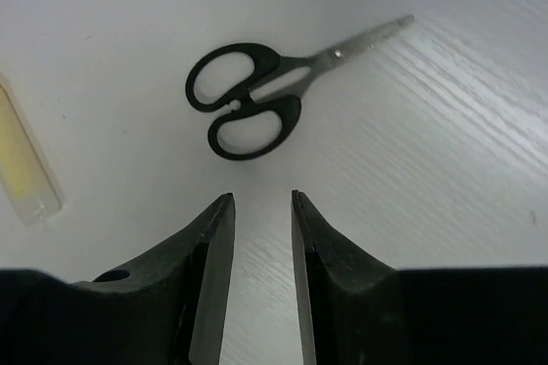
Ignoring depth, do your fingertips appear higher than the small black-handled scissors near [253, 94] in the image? No.
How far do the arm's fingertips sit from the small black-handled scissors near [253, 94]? Approx. 69 millimeters.
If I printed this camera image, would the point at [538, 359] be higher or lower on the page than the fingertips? Lower.
